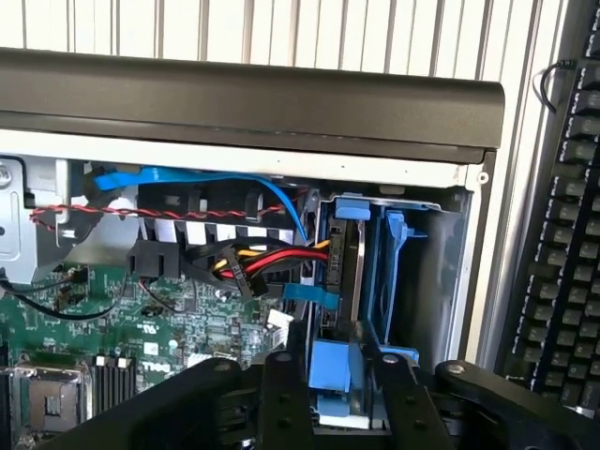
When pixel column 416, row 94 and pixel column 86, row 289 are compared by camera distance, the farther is pixel column 86, row 289.
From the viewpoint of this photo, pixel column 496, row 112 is 15.7cm away.
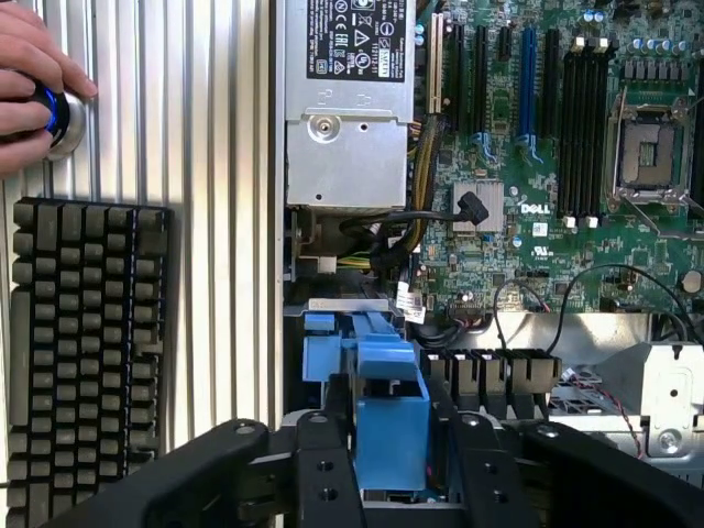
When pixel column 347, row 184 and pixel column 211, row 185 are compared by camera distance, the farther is pixel column 211, row 185.
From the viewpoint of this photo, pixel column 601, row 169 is 38.4cm away.
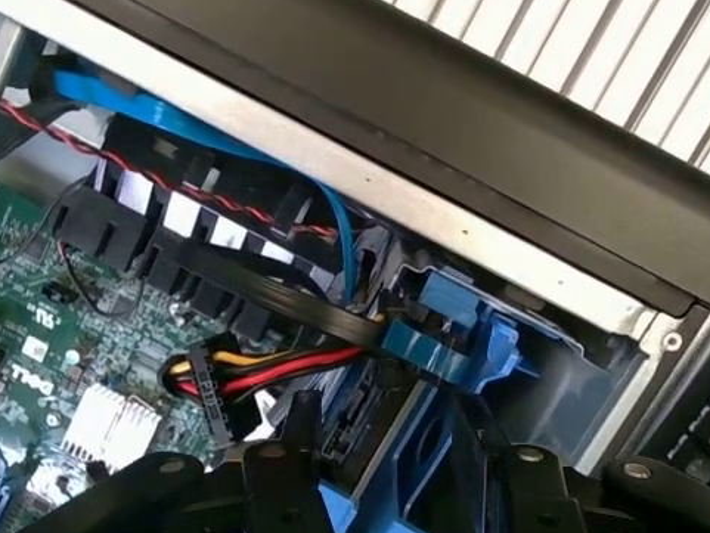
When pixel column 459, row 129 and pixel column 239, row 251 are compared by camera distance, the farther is pixel column 239, row 251.
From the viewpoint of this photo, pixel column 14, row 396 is 33.5cm away.
